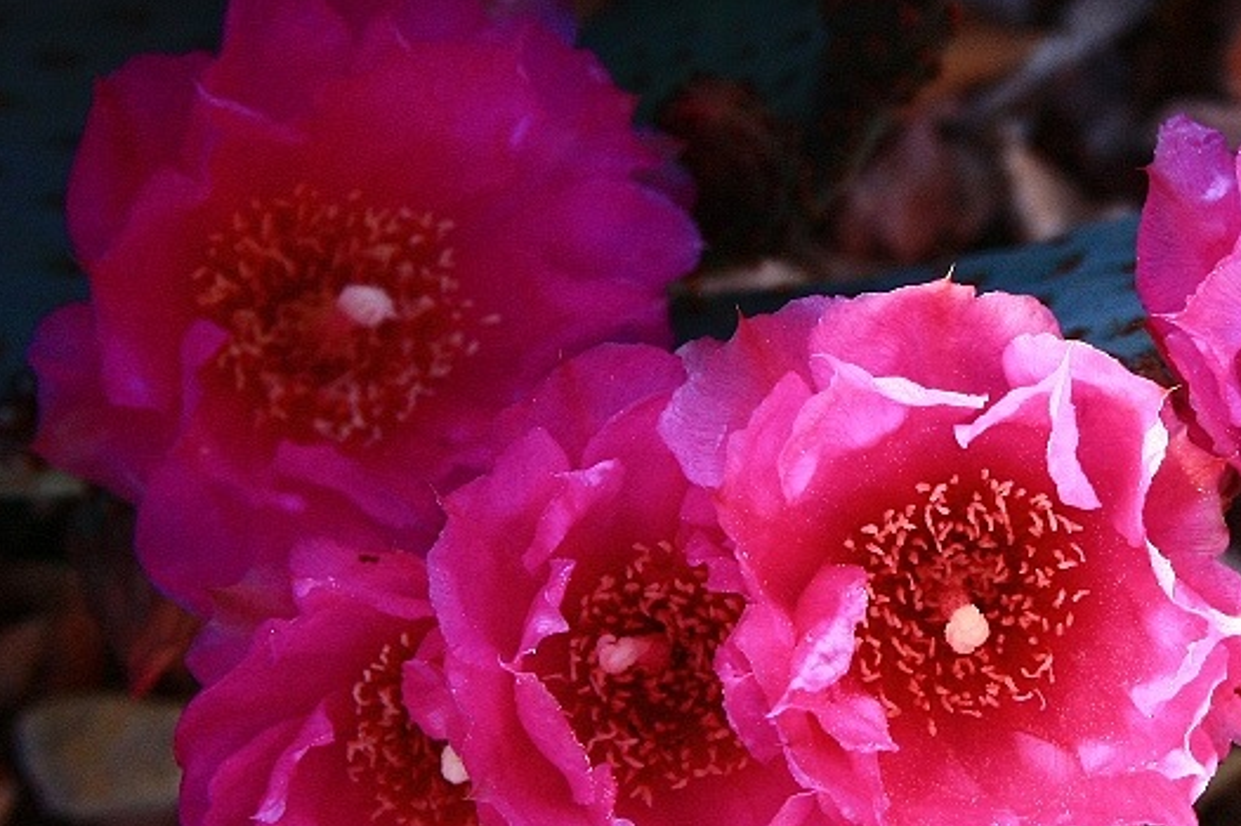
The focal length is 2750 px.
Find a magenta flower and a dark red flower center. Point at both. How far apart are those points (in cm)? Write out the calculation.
Magenta flower: at (343, 256), depth ≈ 27.6 cm
Dark red flower center: at (336, 312), depth ≈ 27.0 cm
Difference across the image ≈ 0.6 cm
Depth difference = 27.6 - 27.0 = 0.6 cm
Total distance = √(difference across the image² + depth difference²) = √(0.6² + 0.6²) = 0.8 cm
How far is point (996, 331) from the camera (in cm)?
23.3
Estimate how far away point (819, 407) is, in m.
0.228
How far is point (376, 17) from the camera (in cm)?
27.0
